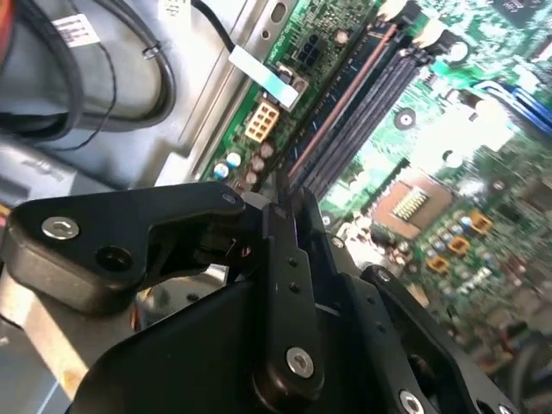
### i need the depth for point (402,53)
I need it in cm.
16.2 centimeters

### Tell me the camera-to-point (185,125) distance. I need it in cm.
19.8 centimeters

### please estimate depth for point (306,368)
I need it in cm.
6.2 centimeters

